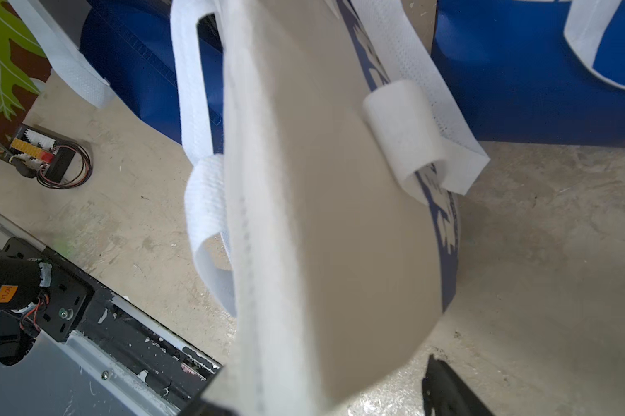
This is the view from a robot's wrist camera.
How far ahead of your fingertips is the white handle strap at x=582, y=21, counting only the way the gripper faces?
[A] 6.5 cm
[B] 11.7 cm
[B] 11.7 cm
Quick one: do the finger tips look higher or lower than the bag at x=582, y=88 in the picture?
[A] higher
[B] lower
[B] lower
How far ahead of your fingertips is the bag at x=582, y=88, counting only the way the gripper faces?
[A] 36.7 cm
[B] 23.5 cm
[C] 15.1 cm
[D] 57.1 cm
[C] 15.1 cm
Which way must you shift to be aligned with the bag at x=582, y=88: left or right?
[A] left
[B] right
[B] right
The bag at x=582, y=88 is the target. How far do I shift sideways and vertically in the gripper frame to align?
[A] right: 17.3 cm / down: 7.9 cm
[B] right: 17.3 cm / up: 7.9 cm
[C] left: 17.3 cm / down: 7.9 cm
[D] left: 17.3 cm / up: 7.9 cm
[B] right: 17.3 cm / up: 7.9 cm
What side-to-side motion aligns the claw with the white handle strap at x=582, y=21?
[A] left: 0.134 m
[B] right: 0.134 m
[B] right: 0.134 m
